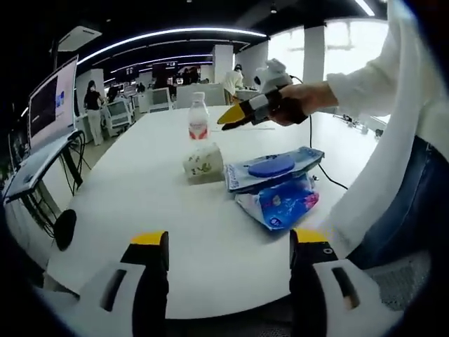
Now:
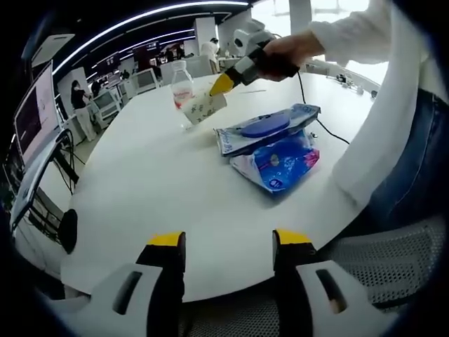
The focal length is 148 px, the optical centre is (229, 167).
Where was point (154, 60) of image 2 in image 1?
[171, 79]
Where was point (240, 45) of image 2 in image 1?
[259, 83]
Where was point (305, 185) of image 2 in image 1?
[302, 225]
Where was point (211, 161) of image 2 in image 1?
[216, 194]
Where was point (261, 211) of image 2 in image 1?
[259, 246]
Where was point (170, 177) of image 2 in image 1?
[176, 203]
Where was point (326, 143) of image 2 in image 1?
[326, 188]
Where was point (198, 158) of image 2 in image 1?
[204, 189]
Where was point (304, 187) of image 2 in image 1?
[301, 227]
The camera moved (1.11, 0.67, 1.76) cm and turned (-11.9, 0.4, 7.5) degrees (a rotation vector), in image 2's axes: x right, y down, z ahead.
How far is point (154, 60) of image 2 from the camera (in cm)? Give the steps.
Same point in image 1: (171, 79)
Lens distortion: too large to triangulate
Depth by eye ≈ 242.3 cm
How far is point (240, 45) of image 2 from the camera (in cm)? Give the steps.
Same point in image 1: (259, 83)
Lens distortion: too large to triangulate
Depth by eye ≈ 23.3 cm
